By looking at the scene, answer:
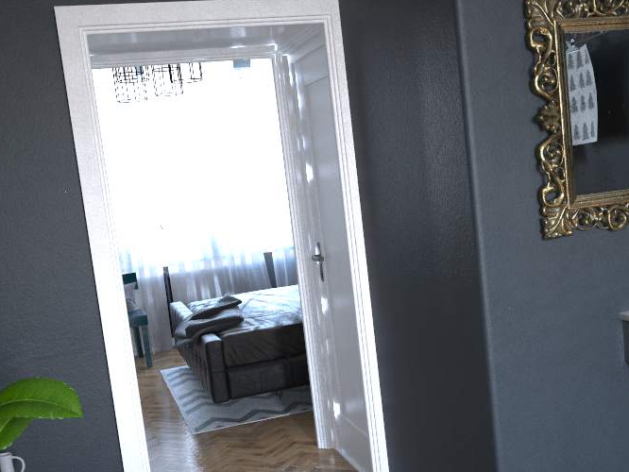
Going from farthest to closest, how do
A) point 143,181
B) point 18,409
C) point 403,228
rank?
point 143,181
point 403,228
point 18,409

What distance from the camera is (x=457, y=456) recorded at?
9.77 feet

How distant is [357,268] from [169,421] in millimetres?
2502

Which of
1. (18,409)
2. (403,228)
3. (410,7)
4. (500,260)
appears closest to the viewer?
(18,409)

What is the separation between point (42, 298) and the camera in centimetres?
336

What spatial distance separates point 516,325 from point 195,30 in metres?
2.05

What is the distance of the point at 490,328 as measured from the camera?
8.66 feet

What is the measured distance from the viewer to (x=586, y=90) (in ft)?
8.76

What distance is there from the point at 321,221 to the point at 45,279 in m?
1.52

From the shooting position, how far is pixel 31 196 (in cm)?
333

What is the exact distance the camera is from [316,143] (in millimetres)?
4287

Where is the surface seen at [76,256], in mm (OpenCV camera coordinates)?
(-940, 83, 3387)

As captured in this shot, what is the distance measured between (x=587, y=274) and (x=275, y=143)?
225 inches

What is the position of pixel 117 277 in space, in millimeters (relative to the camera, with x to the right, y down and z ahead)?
(-788, 166, 3410)

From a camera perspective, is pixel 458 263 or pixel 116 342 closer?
pixel 458 263

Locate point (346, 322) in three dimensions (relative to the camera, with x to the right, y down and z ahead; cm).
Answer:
(16, 44, 420)

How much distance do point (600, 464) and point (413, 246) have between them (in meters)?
1.02

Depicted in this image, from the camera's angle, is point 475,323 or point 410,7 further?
point 410,7

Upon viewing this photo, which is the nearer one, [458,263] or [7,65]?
[458,263]

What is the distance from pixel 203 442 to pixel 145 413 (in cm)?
98

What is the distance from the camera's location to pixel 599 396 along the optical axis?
2.77 m

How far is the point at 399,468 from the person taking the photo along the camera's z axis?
361 cm

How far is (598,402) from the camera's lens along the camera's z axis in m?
2.77
